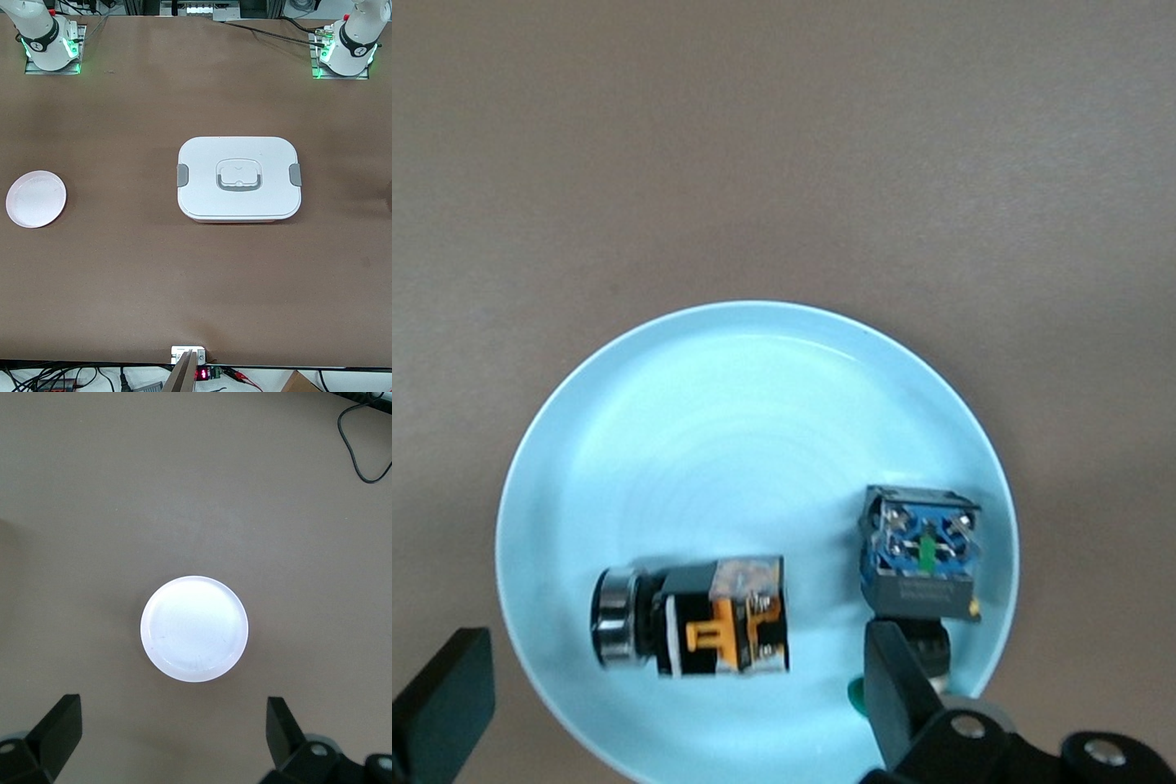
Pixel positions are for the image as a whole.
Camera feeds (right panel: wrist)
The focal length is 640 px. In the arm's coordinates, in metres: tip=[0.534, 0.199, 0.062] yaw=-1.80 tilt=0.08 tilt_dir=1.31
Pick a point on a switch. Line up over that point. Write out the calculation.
Switch: at (693, 615)
Spot straight below the gripper: (711, 545)
Gap right in the picture ~ -0.003 m
Gap up in the picture ~ -0.013 m
Picture right, in the arm's axes = (cos(yaw), sin(yaw)) = (cos(-1.80), sin(-1.80)) = (-0.227, -0.974)
Picture up, in the arm's axes = (-sin(yaw), cos(yaw)) = (0.974, -0.227)
Move = gap right * picture right + gap up * picture up = -0.003 * (-0.227, -0.974) + (-0.013) * (0.974, -0.227) = (-0.012, 0.006) m
Goal = tip + move = (0.534, 0.199) + (-0.012, 0.006) = (0.522, 0.205) m
Distance to move = sqrt((-0.012)**2 + 0.006**2) = 0.013 m
Already lined up (within 0.02 m)? 0.013 < 0.02, so yes
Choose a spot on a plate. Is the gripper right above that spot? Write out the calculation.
Plate: at (734, 423)
Spot straight below the gripper: (711, 545)
Gap right in the picture ~ 0.010 m
Gap up in the picture ~ 0.046 m
Picture right, in the arm's axes = (cos(yaw), sin(yaw)) = (cos(-1.80), sin(-1.80)) = (-0.227, -0.974)
Picture up, in the arm's axes = (-sin(yaw), cos(yaw)) = (0.974, -0.227)
Move = gap right * picture right + gap up * picture up = 0.010 * (-0.227, -0.974) + 0.046 * (0.974, -0.227) = (0.043, -0.020) m
Goal = tip + move = (0.534, 0.199) + (0.043, -0.020) = (0.577, 0.179) m
Distance to move = sqrt(0.043**2 + (-0.020)**2) = 0.047 m
Lined up (within 0.02 m)? 0.047 >= 0.02, so no
